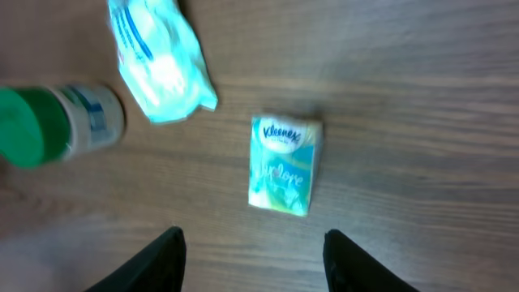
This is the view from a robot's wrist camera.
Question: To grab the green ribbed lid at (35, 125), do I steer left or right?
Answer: left

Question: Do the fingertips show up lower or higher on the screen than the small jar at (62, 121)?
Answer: lower

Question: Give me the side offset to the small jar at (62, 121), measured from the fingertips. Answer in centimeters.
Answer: left 15.9

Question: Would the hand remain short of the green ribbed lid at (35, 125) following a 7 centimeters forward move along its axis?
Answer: yes

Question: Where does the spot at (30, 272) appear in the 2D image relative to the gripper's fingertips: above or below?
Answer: below

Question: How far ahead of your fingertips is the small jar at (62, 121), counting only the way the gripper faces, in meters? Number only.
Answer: 0.127

